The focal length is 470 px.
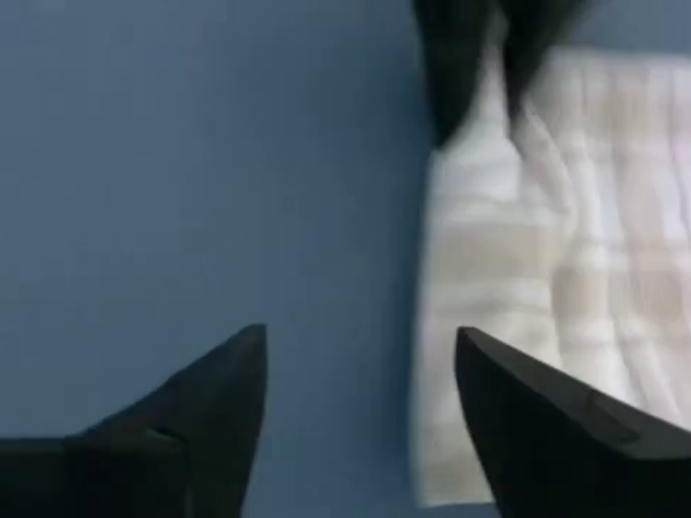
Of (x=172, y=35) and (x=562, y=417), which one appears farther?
(x=172, y=35)

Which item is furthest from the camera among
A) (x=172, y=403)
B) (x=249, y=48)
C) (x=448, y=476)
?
(x=249, y=48)

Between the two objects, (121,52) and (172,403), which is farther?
(121,52)

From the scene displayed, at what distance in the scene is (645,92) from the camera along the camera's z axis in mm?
218

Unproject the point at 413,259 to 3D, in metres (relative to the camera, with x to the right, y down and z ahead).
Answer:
(0.026, 0.000, 0.180)

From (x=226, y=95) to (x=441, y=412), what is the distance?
143 millimetres

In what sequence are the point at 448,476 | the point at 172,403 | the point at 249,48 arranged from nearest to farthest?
1. the point at 172,403
2. the point at 448,476
3. the point at 249,48

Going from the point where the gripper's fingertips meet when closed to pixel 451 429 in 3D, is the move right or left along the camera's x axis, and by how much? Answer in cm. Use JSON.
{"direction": "right", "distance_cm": 2.9}

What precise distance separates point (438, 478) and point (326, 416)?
4.0 cm

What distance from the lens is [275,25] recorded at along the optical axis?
198 millimetres

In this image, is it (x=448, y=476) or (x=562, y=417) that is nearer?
(x=562, y=417)

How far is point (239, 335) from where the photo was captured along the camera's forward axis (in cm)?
9.5

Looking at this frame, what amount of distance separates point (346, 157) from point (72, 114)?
10.6 centimetres

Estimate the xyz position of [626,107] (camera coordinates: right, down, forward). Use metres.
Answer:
(0.124, -0.067, 0.214)

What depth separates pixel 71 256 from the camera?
157 mm

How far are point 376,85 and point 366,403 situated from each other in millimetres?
128

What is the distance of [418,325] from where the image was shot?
171mm

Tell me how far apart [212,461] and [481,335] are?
6.1 centimetres

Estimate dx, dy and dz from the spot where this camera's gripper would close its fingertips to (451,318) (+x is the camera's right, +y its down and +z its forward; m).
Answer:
(0.031, 0.001, 0.050)

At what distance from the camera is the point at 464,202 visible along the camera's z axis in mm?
167

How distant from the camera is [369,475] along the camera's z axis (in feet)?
0.510

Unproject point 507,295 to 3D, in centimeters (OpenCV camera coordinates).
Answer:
(5.5, 1.3, 16.2)

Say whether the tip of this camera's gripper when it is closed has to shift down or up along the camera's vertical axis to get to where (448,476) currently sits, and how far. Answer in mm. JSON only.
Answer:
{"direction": "down", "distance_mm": 50}

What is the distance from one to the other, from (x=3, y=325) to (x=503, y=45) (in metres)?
0.204

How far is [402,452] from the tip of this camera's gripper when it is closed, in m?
0.070

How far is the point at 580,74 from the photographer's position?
0.214m

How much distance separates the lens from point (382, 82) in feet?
0.651
